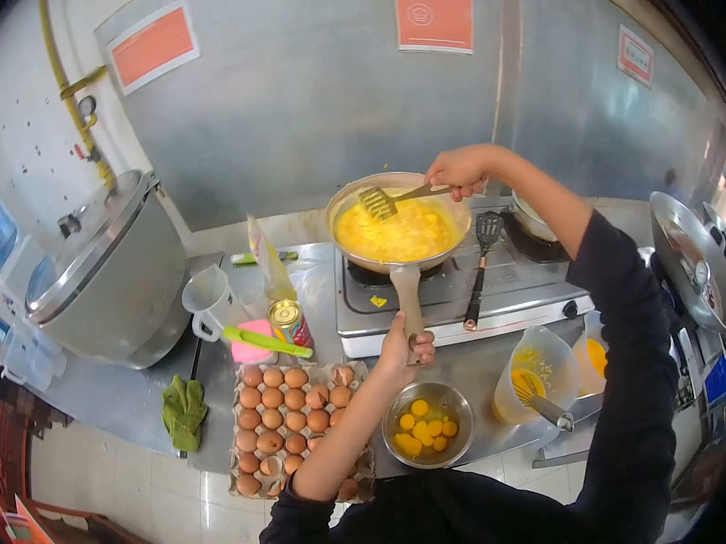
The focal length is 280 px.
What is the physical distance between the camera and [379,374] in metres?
0.330

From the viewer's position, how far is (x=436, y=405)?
0.503 metres

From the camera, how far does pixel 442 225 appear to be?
2.023 feet

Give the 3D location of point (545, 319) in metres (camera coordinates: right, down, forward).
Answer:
(0.455, 0.112, 0.576)

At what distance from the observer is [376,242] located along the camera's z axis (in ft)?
1.942

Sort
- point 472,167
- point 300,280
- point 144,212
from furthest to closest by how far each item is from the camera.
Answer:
point 300,280 > point 144,212 > point 472,167

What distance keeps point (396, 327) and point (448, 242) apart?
0.963 feet

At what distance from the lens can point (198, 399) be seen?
524 mm

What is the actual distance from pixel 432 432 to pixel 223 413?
0.462m

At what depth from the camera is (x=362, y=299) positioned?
0.574m

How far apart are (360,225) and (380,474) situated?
55.5 cm

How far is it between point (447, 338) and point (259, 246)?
458 mm

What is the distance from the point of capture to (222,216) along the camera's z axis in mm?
956

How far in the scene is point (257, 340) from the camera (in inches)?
22.07

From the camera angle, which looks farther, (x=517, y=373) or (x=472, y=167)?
(x=517, y=373)

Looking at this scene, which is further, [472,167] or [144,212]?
[144,212]

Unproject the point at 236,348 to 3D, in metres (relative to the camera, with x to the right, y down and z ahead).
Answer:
(-0.282, 0.172, 0.561)

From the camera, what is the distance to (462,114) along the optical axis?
29.47 inches

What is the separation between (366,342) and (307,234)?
559mm

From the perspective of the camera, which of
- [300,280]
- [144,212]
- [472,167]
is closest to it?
[472,167]

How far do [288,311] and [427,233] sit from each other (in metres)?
0.342

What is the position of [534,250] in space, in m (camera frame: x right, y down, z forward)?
(0.448, -0.058, 0.626)
